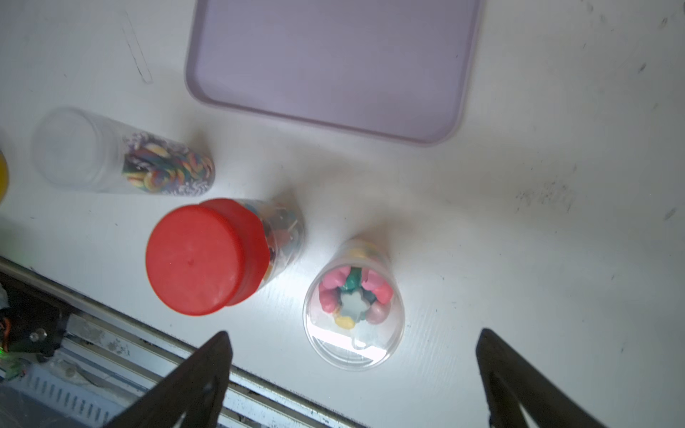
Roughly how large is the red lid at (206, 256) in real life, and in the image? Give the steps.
Actual span ≈ 6.3 cm
Edge pixels: (193, 205), (219, 308)
Span in pixels = √((219 − 193)² + (308 − 205)²) = 106 px
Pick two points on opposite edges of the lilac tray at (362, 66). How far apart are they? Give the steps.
Actual span ≈ 32.6 cm
Edge pixels: (186, 72), (468, 72)
Span in pixels = 468 − 186 = 282 px
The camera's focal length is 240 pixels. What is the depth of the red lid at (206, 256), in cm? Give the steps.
Distance = focal length × actual span / span in pixels = 240 × 6.3 / 106 = 14.3 cm
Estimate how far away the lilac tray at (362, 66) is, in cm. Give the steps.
Distance = focal length × actual span / span in pixels = 240 × 32.6 / 282 = 27.7 cm
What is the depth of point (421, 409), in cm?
26.2
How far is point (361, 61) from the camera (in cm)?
26.6
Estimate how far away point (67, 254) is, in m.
0.302
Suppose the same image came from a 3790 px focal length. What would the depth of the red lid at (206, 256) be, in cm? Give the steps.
Distance = focal length × actual span / span in pixels = 3790 × 6.3 / 106 = 225.3 cm
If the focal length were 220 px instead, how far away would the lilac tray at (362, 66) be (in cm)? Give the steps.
Distance = focal length × actual span / span in pixels = 220 × 32.6 / 282 = 25.4 cm
